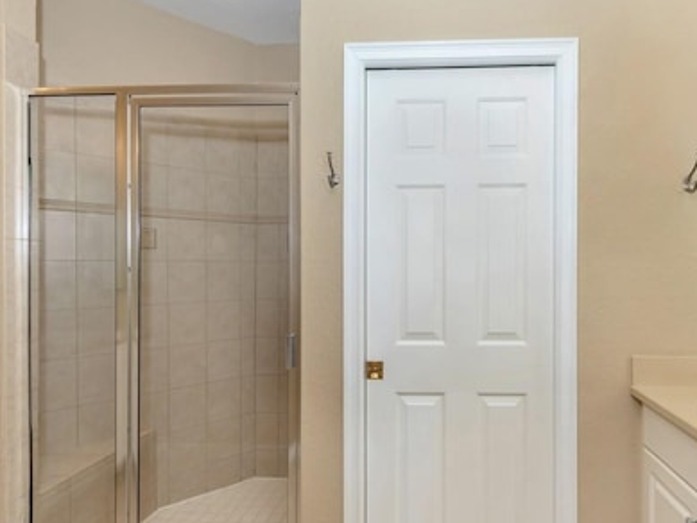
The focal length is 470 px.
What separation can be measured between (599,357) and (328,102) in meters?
1.29

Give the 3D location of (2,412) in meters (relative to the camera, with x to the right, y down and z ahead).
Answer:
(-1.24, 0.56, 1.85)

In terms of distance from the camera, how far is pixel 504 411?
1.60 m

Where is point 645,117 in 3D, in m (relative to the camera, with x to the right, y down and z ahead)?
(1.02, -0.49, 1.51)

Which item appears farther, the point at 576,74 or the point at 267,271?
the point at 267,271

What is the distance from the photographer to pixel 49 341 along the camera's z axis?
197 centimetres

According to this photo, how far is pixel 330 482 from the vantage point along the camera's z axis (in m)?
1.64

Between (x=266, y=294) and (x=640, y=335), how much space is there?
141cm

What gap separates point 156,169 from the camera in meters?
2.03

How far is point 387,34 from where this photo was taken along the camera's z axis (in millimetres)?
1668

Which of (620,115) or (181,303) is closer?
(620,115)

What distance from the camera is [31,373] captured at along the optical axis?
76.3 inches

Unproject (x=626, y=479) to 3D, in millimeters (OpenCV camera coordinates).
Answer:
(964, 753, 1485)

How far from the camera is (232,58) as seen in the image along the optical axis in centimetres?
280

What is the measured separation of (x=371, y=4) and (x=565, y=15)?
0.67 metres

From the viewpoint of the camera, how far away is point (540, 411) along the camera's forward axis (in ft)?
5.17

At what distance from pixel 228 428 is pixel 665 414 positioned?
1656 millimetres

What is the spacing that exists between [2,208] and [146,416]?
935 millimetres

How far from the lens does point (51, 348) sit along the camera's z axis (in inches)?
77.6

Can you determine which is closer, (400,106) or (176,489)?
(400,106)

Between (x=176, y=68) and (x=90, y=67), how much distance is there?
40 centimetres
